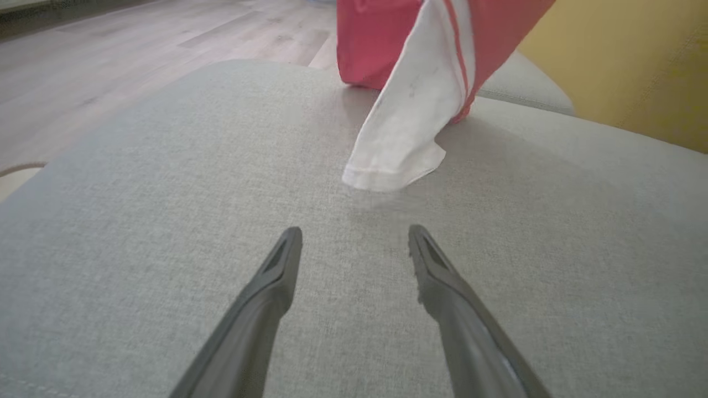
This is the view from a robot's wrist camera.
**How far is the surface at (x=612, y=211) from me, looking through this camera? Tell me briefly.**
Estimated at 0.238 m.

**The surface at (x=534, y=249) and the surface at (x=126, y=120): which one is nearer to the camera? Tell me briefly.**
Going with the surface at (x=534, y=249).

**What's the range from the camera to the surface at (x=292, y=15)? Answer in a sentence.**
Its depth is about 2.302 m.

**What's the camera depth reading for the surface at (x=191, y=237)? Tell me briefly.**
Depth: 0.174 m.

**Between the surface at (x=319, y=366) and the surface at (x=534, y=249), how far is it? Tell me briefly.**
About 0.173 m, straight-line.

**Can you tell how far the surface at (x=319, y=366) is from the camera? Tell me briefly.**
Somewhere near 0.141 m.

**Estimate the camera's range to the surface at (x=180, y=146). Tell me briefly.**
Maybe 0.231 m.

